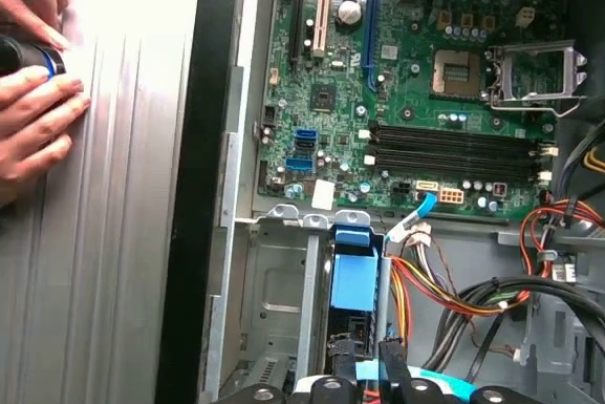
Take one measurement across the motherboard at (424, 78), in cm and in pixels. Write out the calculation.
Actual span ≈ 24.9 cm
Endpoints: (267, 70), (574, 87)
Span in pixels = √((574 − 267)² + (87 − 70)²) = 307 px
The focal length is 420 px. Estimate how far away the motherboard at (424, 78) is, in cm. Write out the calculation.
Depth = focal length × actual span ÷ span in pixels = 420 × 24.9 ÷ 307 = 34.1 cm
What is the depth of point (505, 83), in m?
0.344
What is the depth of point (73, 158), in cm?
36.7
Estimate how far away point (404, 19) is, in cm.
35.4
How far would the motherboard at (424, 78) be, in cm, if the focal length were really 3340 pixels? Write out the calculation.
Depth = focal length × actual span ÷ span in pixels = 3340 × 24.9 ÷ 307 = 270.9 cm
